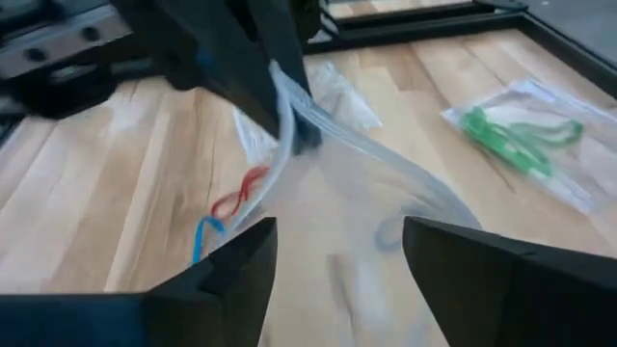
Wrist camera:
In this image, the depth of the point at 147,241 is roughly 27.2cm.
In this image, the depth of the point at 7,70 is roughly 11.1cm.
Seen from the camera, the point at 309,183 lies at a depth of 30.3cm.
